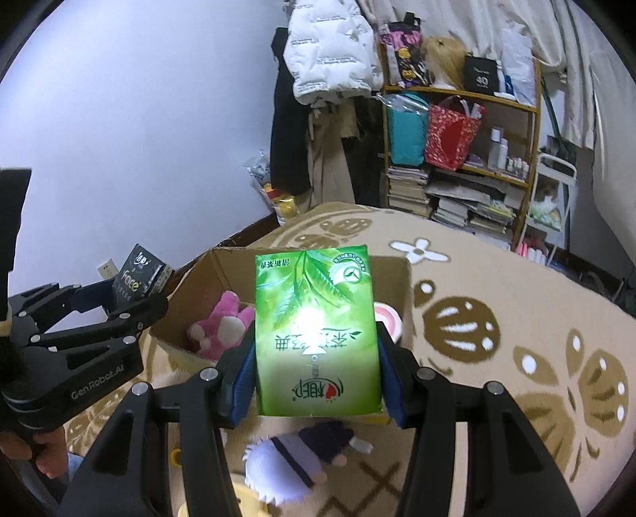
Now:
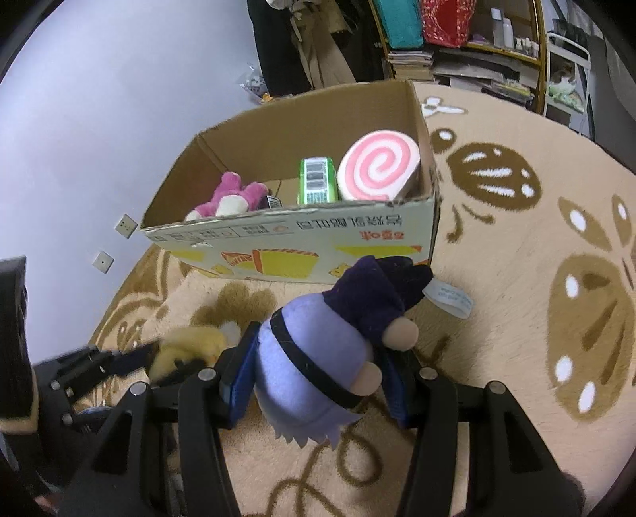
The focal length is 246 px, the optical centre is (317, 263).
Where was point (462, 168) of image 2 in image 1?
[435, 323]
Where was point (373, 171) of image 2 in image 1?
hidden
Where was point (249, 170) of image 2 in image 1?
[249, 294]
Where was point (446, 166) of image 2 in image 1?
[421, 322]
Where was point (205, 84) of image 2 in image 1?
[215, 157]
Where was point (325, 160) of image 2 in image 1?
hidden
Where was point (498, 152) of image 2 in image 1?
[469, 306]
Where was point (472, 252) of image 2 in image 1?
hidden
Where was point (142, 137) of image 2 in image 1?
[145, 189]
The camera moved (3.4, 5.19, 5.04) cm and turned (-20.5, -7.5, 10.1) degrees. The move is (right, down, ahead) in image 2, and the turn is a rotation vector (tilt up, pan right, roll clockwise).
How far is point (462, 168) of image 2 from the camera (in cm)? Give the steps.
Same point in image 1: (435, 323)
Lens distortion: too large to triangulate
Depth ≈ 22.7 cm
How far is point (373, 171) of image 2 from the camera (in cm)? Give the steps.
Same point in image 1: hidden, so can't triangulate
Depth ≈ 17.1 cm
